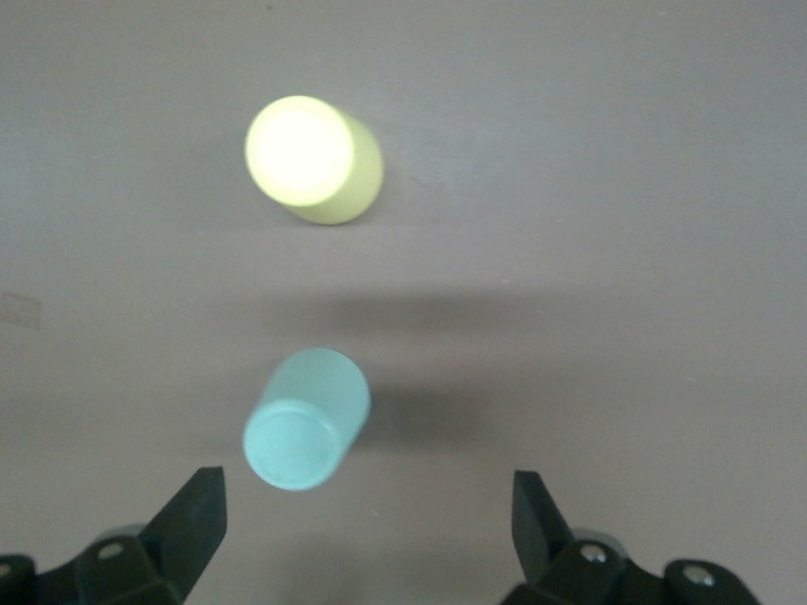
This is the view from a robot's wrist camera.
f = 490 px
In image coordinates, the pale green cup located at 303,422 lies on the following side of the gripper: left.
In the image, the sideways direction away from the yellow cup located at 309,158 for the gripper is right.
In this shot, the vertical image direction of the pale green cup located at 303,422 with respect to the yellow cup located at 309,158 is down.
